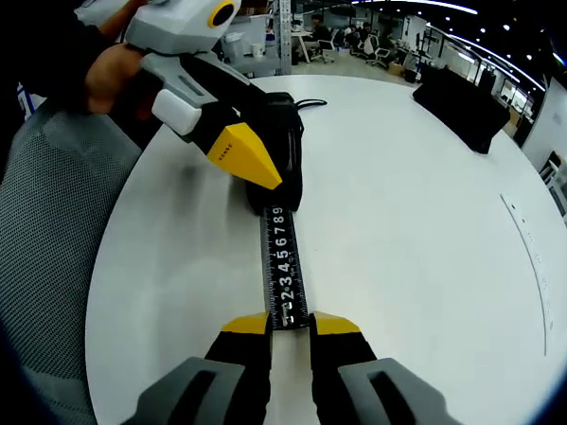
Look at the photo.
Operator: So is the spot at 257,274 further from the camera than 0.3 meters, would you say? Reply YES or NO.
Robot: NO
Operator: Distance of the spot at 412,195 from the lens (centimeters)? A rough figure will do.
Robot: 18 centimeters
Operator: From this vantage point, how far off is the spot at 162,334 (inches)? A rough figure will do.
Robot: 4 inches
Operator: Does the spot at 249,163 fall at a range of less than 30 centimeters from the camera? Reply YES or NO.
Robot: YES
